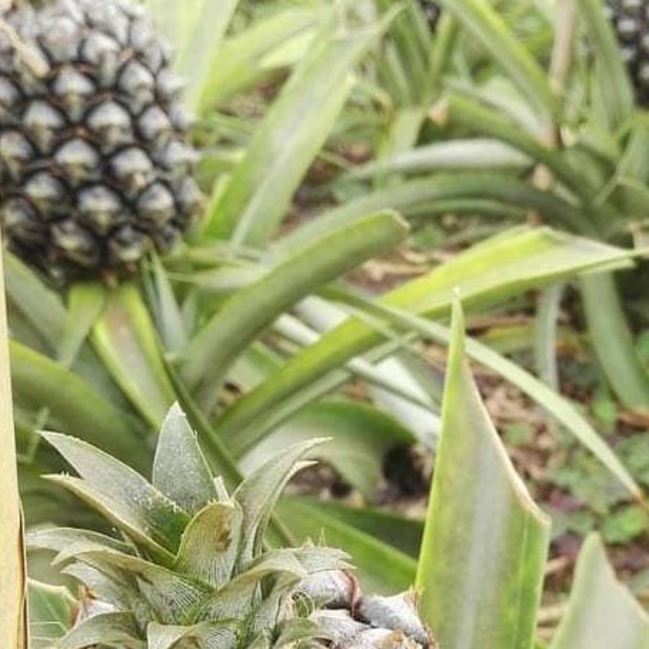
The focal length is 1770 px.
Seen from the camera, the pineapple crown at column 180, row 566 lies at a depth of 17.2 inches.
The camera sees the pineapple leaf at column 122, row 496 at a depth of 17.2 inches.
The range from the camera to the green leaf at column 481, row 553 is 24.3 inches.
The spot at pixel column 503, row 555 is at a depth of 24.2 inches.
